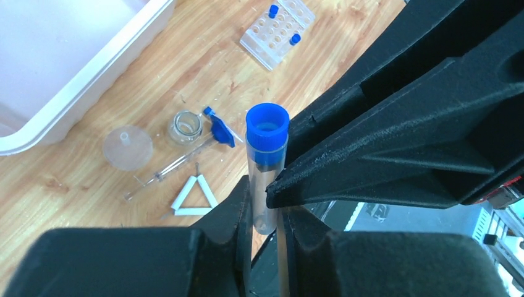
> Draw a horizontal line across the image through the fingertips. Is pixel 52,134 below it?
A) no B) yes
A)
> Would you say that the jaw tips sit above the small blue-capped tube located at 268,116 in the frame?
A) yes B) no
B)
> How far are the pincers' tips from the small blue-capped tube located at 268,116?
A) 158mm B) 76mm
B)
